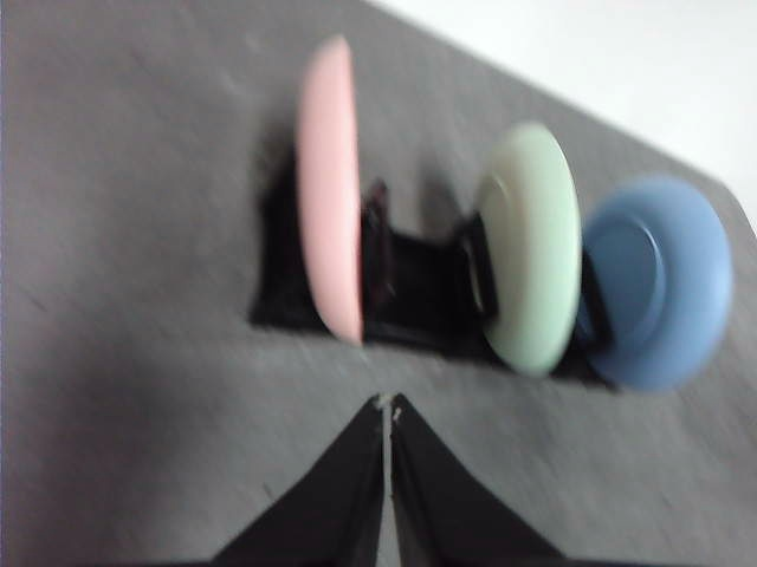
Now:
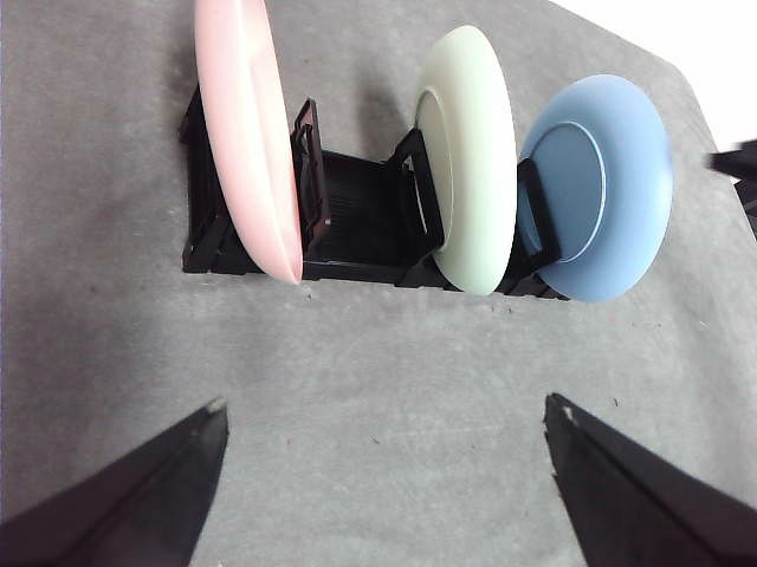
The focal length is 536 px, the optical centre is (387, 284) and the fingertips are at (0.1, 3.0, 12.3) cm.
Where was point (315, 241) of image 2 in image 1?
[376, 306]
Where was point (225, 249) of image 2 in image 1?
[291, 308]
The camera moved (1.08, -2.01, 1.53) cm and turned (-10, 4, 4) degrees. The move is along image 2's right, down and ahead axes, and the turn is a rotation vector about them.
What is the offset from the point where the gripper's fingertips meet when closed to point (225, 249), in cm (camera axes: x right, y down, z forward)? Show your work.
In image 1: (291, 308)
Lens distortion: small
Corrected for the turn = (291, 308) rotated by (10, -4, -4) degrees = (250, 222)
Disparity in y = 222 - 249 = -27 px
Pixels from centre = 222 - 284 = -62 px
Depth = (focal length * move down - pixels from centre * move ahead) / disparity = (536 * (-2.01) - (-62) * 1.53) / (-27) = (-1077.36 - (-94.86)) / (-27) = -982.5 / (-27) = 36.4 cm
Right of the camera = (x - centre x) * depth / focal length = (225 - 387) * 36.4 / 536 = -11.0 cm
Down from the camera = (y - centre y) * depth / focal length = (249 - 284) * 36.4 / 536 = -2.4 cm
Offset = (right, down, depth) - fingertips = (-11.0, -2.4, 36.4) - (0.1, 3.0, 12.3) = (-11.1, -5.4, 24.1) cm
Between the fingers? no
